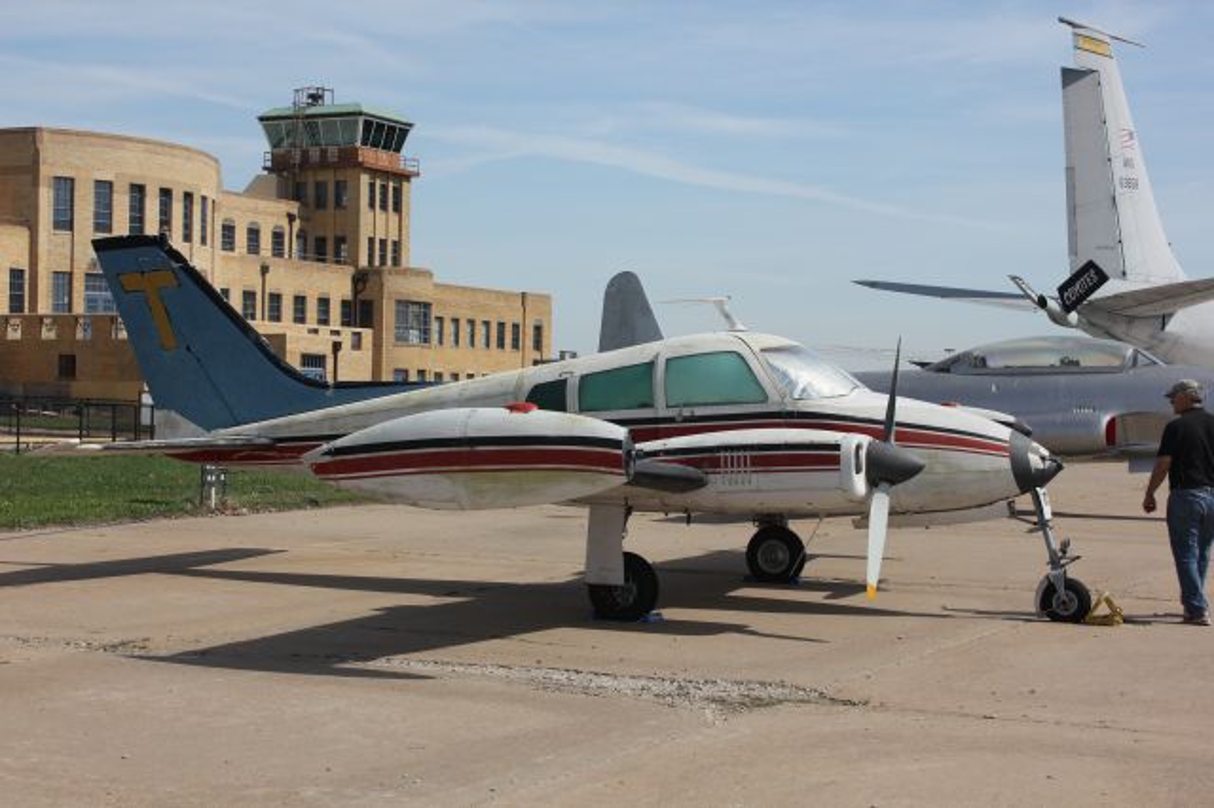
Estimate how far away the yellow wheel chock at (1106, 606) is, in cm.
1103.9
